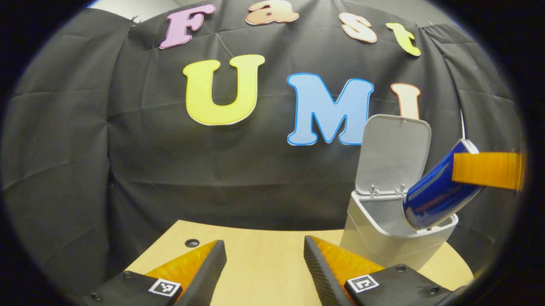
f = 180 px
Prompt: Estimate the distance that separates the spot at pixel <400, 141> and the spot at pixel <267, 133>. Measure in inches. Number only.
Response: 19.0

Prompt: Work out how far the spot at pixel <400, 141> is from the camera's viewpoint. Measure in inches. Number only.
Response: 13.5

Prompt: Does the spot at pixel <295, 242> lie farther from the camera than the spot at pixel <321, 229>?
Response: No

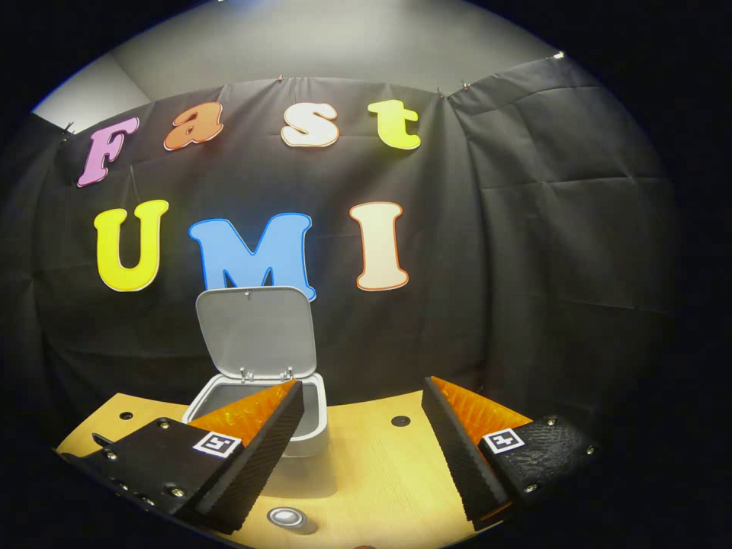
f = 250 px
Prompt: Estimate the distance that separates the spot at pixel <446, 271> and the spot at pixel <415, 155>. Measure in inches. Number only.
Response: 19.3

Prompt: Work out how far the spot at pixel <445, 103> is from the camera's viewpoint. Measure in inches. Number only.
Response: 31.8

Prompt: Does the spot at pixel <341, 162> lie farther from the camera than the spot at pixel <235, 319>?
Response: Yes

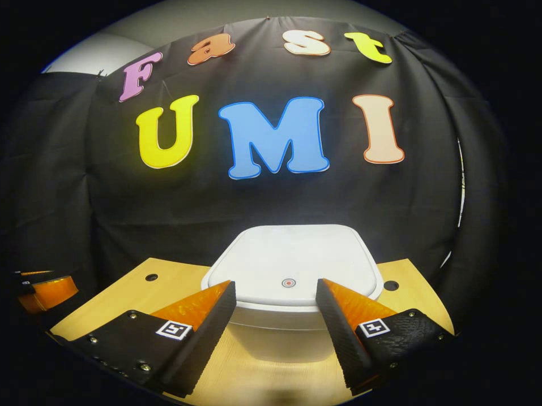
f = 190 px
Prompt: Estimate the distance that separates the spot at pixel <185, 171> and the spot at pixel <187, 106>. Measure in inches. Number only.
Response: 10.7

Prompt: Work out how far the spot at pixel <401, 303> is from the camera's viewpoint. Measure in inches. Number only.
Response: 12.9

